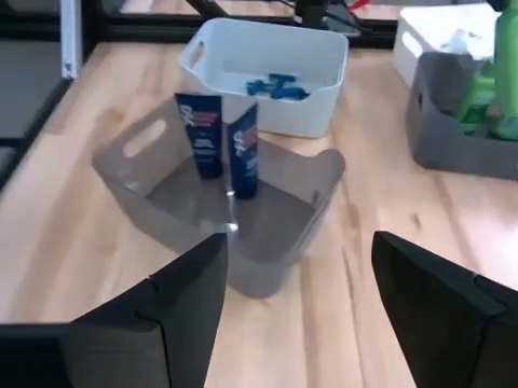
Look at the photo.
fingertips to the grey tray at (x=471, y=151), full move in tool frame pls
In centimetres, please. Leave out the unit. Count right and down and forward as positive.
(20.7, 3.9, 28.2)
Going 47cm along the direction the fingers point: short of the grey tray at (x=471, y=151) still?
No.
